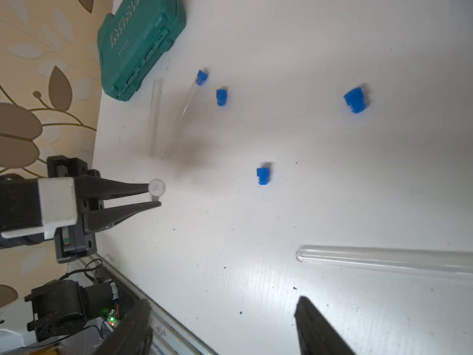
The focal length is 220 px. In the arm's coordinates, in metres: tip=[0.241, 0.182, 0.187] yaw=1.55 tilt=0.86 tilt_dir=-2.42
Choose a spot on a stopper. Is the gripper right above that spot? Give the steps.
Stopper: pixel (262, 174)
Where the gripper would land: (321, 256)
Error right in the image ~ -0.063 m
Error up in the image ~ 0.091 m
Image right, in the arm's axes = (cos(yaw), sin(yaw)) = (cos(1.55), sin(1.55)) = (0.021, 1.000)
Image up, in the arm's axes = (-sin(yaw), cos(yaw)) = (-1.000, 0.021)
Move = error right * image right + error up * image up = -0.063 * (0.021, 1.000) + 0.091 * (-1.000, 0.021) = (-0.092, -0.061) m
Target = tip + move = (0.241, 0.182) + (-0.092, -0.061) = (0.149, 0.121) m
Length of the move = sqrt((-0.092)**2 + (-0.061)**2) = 0.110 m
Lined up (within 0.02 m)? 0.110 >= 0.02, so no
